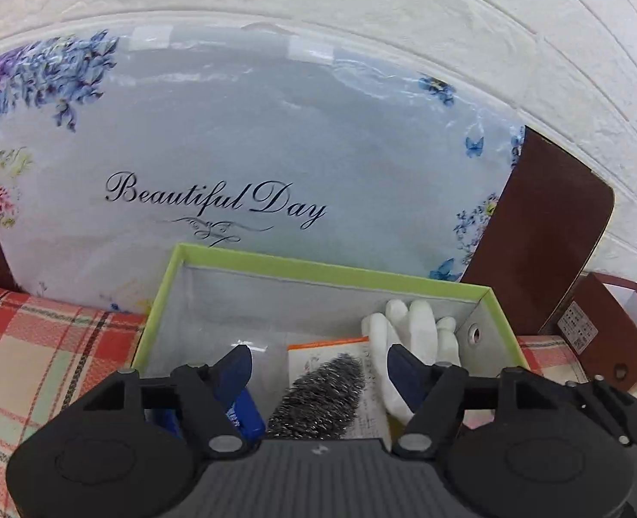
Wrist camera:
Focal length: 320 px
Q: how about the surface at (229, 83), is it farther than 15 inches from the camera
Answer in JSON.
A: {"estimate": false}
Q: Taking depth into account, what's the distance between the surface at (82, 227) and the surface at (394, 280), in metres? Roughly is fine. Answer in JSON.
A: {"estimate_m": 0.27}
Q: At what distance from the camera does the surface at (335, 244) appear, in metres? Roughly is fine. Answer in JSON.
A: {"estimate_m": 0.26}
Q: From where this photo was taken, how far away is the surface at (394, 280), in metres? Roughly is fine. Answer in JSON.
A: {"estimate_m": 0.26}
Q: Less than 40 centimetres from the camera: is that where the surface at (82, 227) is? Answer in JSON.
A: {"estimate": true}
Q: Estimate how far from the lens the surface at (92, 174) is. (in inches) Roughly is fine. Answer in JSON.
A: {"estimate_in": 8}
